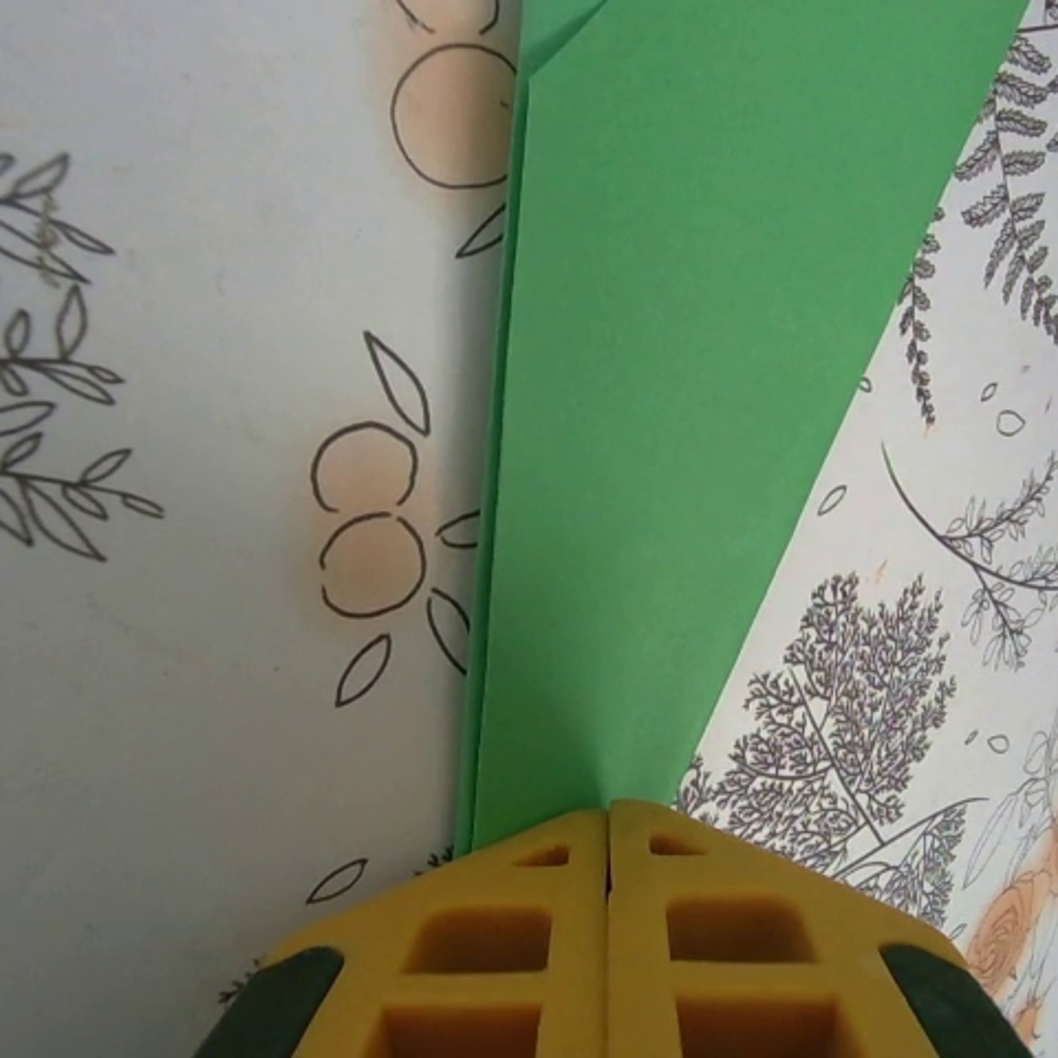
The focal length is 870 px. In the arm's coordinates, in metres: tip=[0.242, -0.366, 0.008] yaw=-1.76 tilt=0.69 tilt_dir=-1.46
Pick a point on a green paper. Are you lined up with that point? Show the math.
Green paper: pixel (735, 164)
Spot straight below the gripper: (593, 841)
Offset right in the picture ≈ 0.015 m
Offset up in the picture ≈ 0.070 m
Picture right, in the arm's axes = (cos(yaw), sin(yaw)) = (cos(-1.76), sin(-1.76)) = (-0.188, -0.982)
Picture up, in the arm's axes = (-sin(yaw), cos(yaw)) = (0.982, -0.188)
Move = offset right × picture right + offset up × picture up = 0.015 × (-0.188, -0.982) + 0.070 × (0.982, -0.188) = (0.066, -0.028) m
New position = tip + move = (0.242, -0.366) + (0.066, -0.028) = (0.308, -0.394) m
Length of the move = √(0.066² + (-0.028)²) = 0.072 m
Lined up (within 0.02 m)? 0.072 ≥ 0.02, so no
